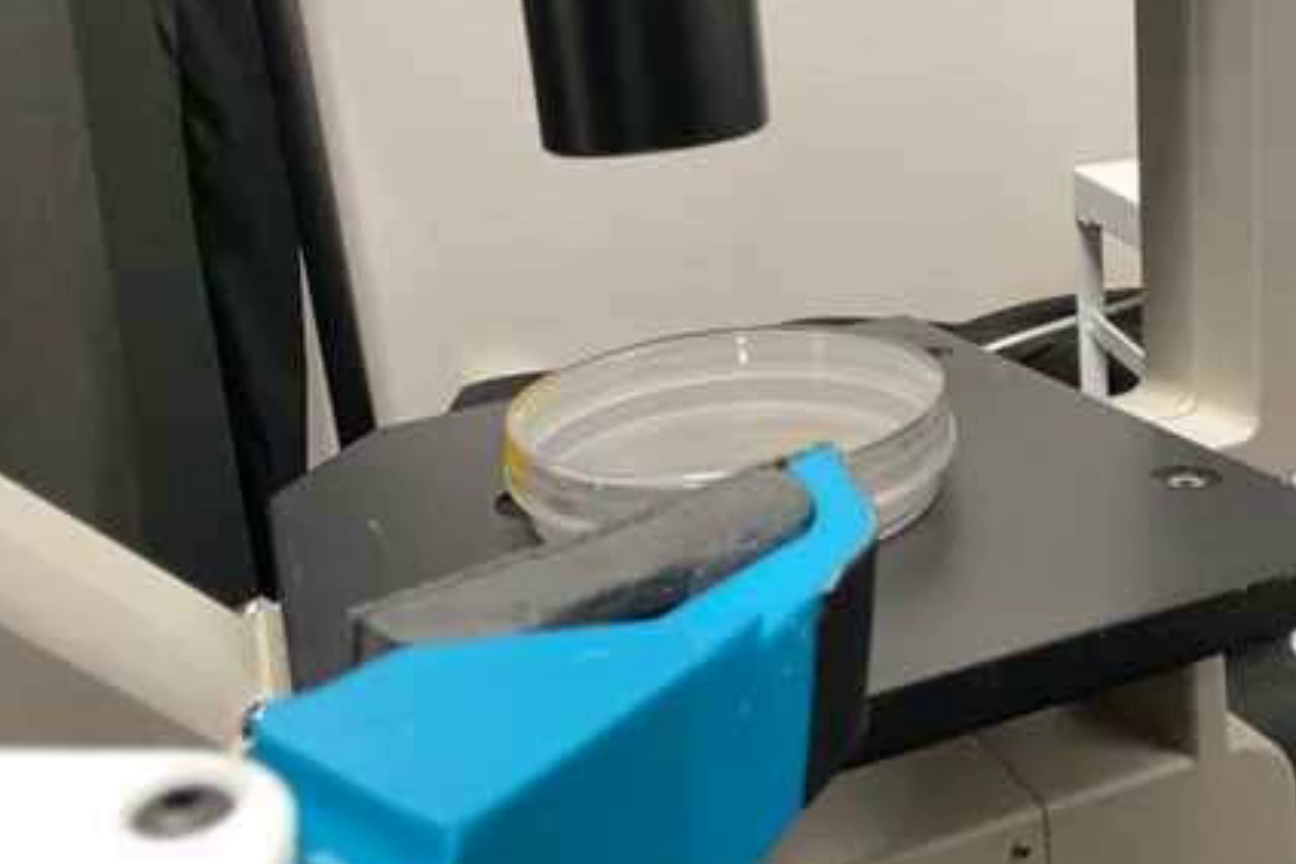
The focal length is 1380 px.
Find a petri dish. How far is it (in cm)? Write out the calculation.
Location: (641, 424)
Opposite edges: (506, 437), (953, 429)
Size in pixels = √((953 − 506)² + (437 − 429)²) = 447 px
Real size ≈ 8.4 cm
Depth = focal length × real size / size in pixels = 1380 × 8.4 / 447 = 25.9 cm
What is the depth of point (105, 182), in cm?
93.9
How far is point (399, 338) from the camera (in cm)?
112.2
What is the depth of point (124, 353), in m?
0.937
